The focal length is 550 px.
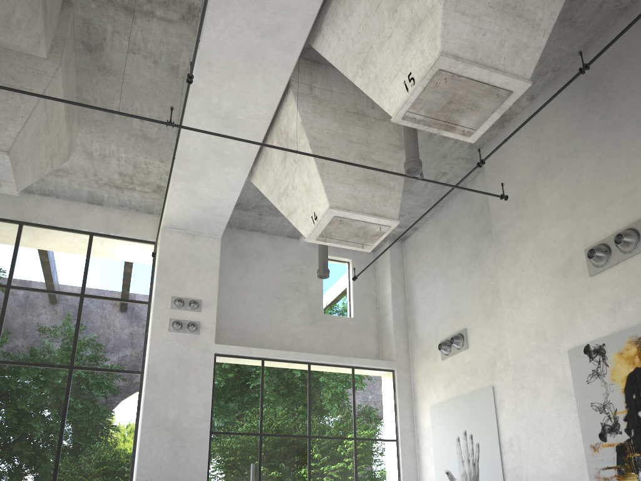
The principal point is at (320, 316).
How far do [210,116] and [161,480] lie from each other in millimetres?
7022

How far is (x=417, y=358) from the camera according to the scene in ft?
45.2

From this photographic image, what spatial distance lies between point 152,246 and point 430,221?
19096mm

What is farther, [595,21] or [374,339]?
[374,339]

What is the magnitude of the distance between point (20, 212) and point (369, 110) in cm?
845

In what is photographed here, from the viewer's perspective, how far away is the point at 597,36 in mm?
8731

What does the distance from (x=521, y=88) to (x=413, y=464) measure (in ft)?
30.4

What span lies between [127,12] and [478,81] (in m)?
5.50

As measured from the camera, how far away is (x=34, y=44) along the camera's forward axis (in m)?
6.61

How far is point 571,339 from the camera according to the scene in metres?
8.54

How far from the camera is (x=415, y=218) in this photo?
14.0 metres

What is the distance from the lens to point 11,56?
7484 mm

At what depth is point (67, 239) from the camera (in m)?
26.2

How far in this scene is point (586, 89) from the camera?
8855mm

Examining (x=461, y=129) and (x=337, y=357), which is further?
(x=337, y=357)

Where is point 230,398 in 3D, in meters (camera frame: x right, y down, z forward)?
(-5.36, 4.79, 32.56)

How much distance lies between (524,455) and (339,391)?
999 inches

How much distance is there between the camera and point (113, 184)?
12.5m

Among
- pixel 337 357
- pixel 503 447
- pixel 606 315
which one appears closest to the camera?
pixel 606 315

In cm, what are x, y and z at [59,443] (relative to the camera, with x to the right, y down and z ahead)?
(-538, 260, 1132)

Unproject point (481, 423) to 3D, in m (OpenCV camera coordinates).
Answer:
(3.24, 2.14, 11.04)

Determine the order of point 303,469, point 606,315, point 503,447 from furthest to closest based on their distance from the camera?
point 303,469
point 503,447
point 606,315

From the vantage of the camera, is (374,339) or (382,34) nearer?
(382,34)
